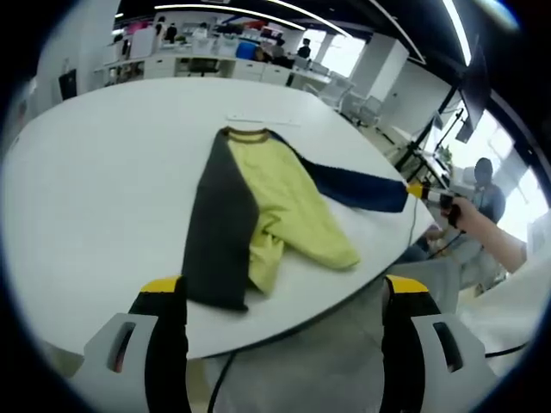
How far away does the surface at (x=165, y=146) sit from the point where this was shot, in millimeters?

364

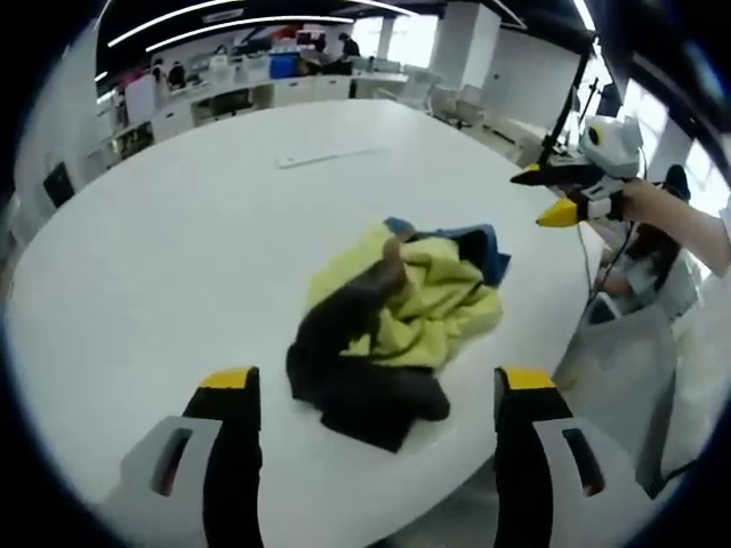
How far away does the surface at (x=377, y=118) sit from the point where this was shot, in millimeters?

765

